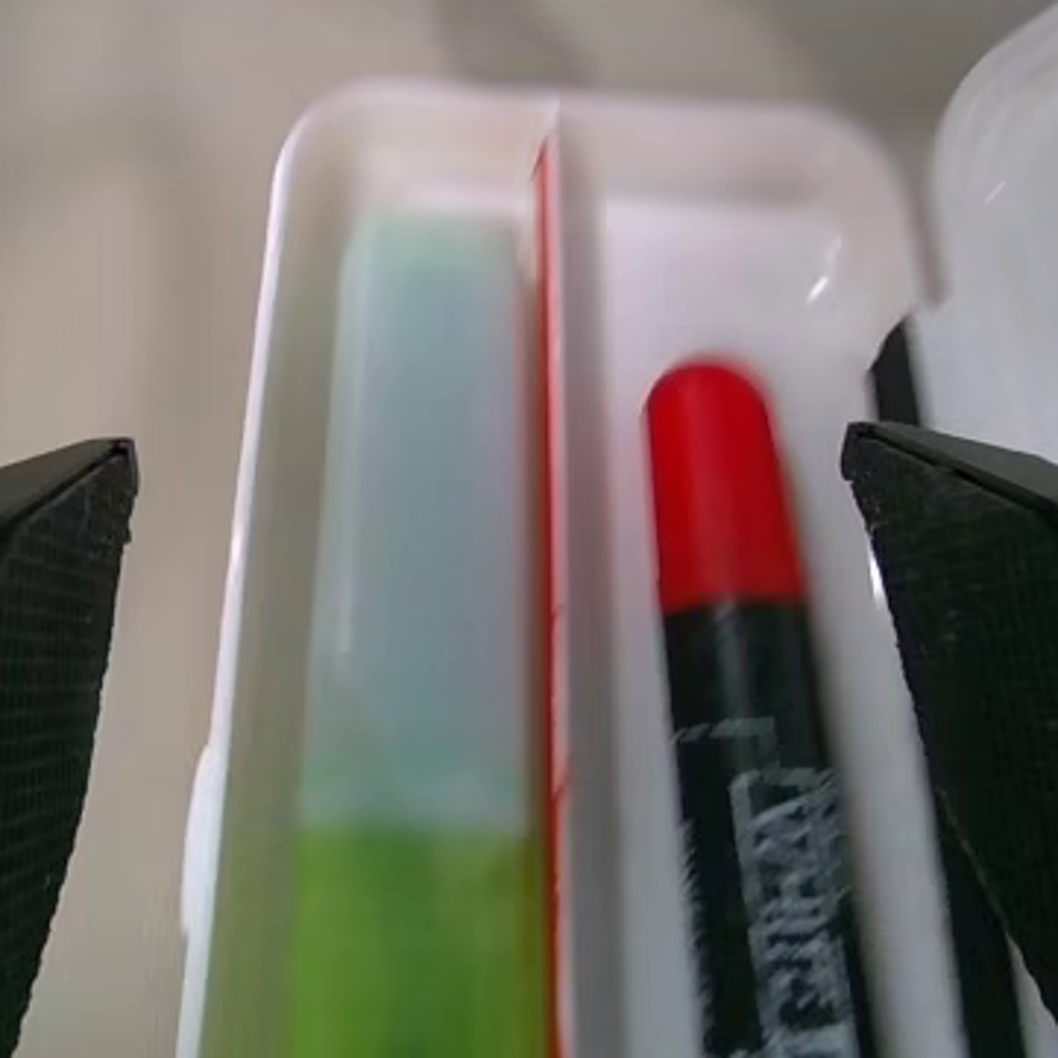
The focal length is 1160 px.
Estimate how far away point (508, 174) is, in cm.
17.9
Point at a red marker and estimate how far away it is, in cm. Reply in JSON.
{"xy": [766, 874], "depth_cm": 13.5}
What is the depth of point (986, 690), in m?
0.081
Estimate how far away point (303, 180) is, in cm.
17.2
